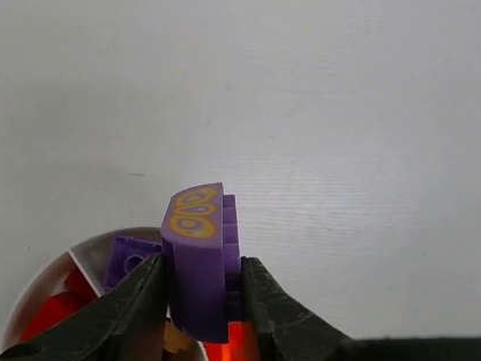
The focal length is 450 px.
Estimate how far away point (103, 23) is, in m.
0.342
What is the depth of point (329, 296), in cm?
34.9
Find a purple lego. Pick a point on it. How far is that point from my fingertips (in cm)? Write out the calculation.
Where the fingertips would meet: at (202, 265), depth ~ 14.9 cm
Purple lego: at (200, 222), depth ~ 14.0 cm
Forward = object depth - fingertip depth = 14.0 - 14.9 = -0.9 cm
Right of the fingertips ~ 0.0 cm
Down from the fingertips ~ -1.5 cm
Distance = sqrt(forward**2 + right**2 + down**2) = sqrt((-0.9)**2 + 0.0**2 + (-1.5)**2) = 1.7 cm
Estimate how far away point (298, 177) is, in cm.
35.3
